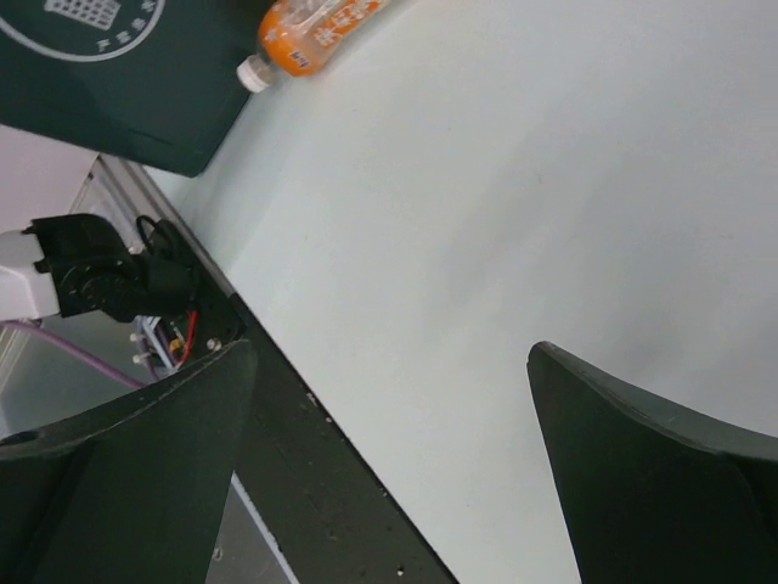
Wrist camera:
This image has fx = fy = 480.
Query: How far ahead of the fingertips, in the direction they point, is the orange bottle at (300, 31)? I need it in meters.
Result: Still 0.354 m.
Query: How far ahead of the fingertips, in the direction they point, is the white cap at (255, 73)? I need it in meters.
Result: Still 0.367 m.
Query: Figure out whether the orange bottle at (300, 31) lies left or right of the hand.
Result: Looks like left.
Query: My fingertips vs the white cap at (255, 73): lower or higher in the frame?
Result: The fingertips are lower in the frame.
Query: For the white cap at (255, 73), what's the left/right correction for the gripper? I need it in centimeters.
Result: Looks like 13.1 cm to the left.
